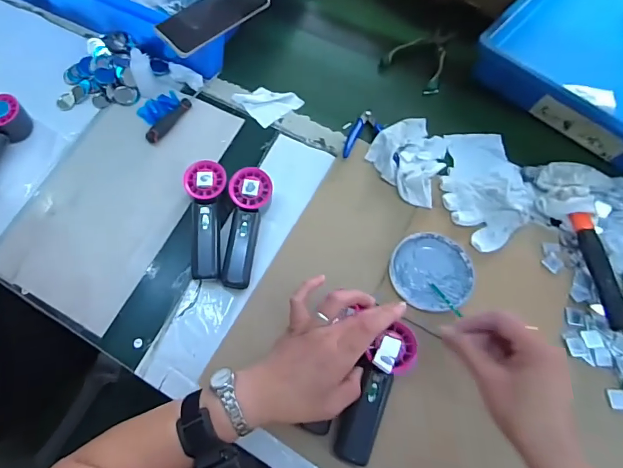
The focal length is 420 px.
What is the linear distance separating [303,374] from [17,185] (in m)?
0.503

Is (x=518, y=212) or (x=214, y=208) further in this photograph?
(x=518, y=212)

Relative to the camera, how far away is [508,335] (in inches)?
16.71

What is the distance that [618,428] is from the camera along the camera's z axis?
551 millimetres

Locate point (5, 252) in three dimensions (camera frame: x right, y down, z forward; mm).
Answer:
(-427, 26, 521)

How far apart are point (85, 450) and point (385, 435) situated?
0.347 meters

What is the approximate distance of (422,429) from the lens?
21.21 inches

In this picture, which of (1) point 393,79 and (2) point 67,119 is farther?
(1) point 393,79

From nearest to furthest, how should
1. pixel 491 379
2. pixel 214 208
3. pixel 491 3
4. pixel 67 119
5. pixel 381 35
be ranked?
pixel 491 379 → pixel 214 208 → pixel 67 119 → pixel 491 3 → pixel 381 35

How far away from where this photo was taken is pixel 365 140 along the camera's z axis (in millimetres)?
666

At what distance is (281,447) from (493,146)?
0.524 meters

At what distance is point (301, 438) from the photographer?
19.46 inches

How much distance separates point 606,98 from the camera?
0.741m

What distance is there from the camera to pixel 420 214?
0.620 meters

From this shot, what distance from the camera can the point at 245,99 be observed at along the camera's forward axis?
25.98 inches

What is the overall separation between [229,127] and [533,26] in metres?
0.604

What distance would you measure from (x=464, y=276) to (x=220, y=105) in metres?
0.432

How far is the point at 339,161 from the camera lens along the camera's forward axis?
0.632 m

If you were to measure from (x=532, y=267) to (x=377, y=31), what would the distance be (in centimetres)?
52.3

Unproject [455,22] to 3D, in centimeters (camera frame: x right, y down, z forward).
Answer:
(24.3, -37.2, 77.3)

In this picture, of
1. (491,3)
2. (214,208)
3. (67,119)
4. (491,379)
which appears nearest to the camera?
(491,379)

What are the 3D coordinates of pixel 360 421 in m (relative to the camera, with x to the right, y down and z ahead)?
(0.047, 0.204, 0.488)

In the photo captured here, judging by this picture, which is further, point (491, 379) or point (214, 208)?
point (214, 208)
